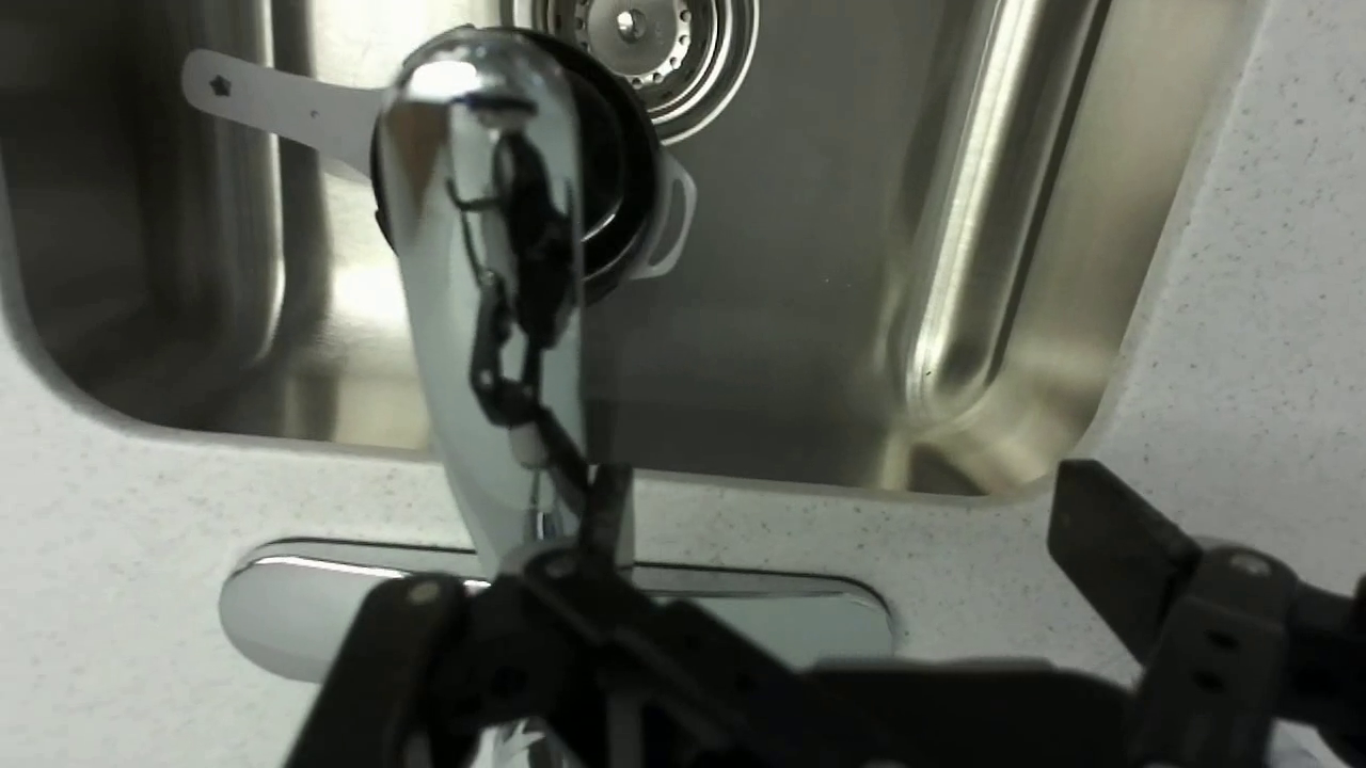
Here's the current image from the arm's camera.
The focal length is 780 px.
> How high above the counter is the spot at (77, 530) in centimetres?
It's 0 centimeters up.
